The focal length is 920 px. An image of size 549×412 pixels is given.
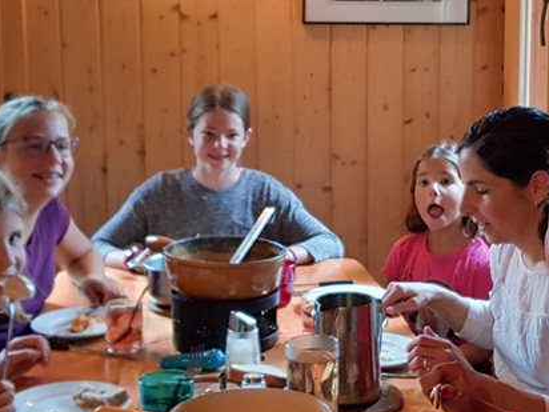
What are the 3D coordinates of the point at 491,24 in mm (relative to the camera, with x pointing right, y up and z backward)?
(914, 765, -3860)

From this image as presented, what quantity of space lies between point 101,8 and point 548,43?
1.75 meters

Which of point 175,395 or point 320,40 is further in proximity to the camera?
point 320,40

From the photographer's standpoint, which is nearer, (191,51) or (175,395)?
(175,395)

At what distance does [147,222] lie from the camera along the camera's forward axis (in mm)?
3237

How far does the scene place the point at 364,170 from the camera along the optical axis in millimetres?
3904

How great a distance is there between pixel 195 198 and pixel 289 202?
34 centimetres

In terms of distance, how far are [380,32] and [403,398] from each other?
238 cm

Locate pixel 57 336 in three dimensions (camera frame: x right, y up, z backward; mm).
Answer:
(-488, -293, -2090)

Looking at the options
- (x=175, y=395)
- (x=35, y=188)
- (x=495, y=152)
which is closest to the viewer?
(x=175, y=395)

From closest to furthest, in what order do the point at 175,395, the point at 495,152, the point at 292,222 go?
the point at 175,395, the point at 495,152, the point at 292,222

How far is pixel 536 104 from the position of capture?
3.69m

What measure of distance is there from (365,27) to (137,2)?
0.94 meters

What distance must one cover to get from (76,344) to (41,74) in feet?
6.15

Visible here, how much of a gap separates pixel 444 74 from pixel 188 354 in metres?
2.39

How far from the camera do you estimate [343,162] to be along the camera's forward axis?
12.8 feet

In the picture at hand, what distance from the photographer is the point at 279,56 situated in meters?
3.79

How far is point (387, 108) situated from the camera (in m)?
3.88

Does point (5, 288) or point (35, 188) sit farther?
point (35, 188)

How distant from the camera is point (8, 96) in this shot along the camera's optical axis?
371 centimetres

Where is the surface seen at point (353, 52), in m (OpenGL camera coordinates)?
(0.33, 0.64, -3.82)

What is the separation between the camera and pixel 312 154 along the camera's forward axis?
3.88 m

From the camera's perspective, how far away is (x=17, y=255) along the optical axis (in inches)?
73.8
